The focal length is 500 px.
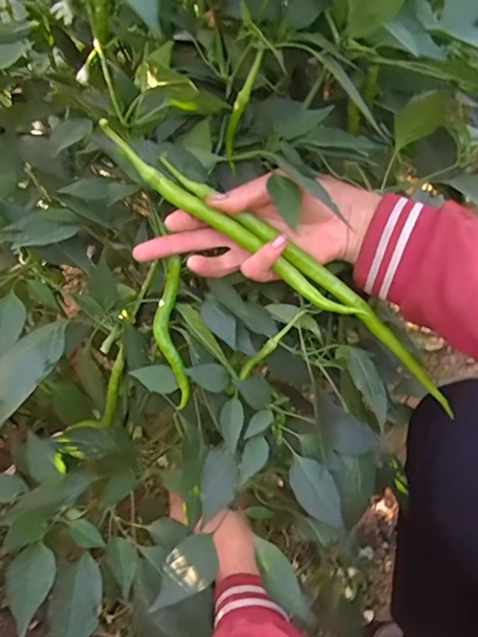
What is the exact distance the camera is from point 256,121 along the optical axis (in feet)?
1.313

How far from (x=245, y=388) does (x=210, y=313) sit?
6.6 cm

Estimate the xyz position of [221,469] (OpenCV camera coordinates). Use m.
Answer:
(-0.014, 0.121, 0.400)

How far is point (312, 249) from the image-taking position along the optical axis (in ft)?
1.322

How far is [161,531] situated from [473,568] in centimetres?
32.6

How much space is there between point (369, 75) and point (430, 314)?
0.187m

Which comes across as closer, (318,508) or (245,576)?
(318,508)

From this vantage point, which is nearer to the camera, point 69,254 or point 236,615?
point 236,615

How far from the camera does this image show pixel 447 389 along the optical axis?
50.8 cm

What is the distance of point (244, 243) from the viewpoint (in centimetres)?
39.7

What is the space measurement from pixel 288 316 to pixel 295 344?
1.02 inches

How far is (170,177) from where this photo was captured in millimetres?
388

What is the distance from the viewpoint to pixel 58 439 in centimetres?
43.3

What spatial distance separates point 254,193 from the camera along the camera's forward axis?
37.1cm

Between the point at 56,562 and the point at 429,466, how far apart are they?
1.165 feet

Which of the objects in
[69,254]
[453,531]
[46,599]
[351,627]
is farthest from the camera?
[351,627]

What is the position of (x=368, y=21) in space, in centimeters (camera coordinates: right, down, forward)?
(8.8, -20.1, 33.7)

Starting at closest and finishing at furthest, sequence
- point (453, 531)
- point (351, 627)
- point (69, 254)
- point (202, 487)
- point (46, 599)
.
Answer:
point (46, 599), point (202, 487), point (69, 254), point (453, 531), point (351, 627)

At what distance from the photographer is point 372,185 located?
434 millimetres

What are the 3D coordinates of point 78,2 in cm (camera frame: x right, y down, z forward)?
(-11.3, -22.3, 35.2)

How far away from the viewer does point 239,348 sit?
1.295 feet

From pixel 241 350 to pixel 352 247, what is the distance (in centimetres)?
12.2
